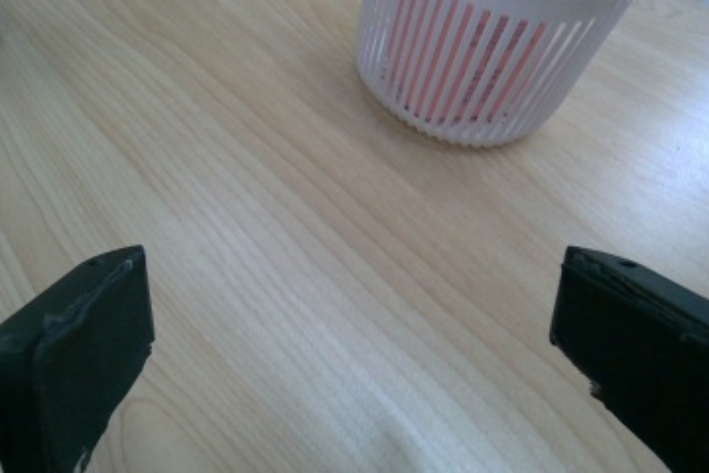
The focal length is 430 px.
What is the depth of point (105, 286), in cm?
7.3
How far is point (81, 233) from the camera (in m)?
0.197
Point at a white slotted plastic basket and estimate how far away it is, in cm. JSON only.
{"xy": [471, 66], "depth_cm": 19.2}
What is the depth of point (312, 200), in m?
0.214
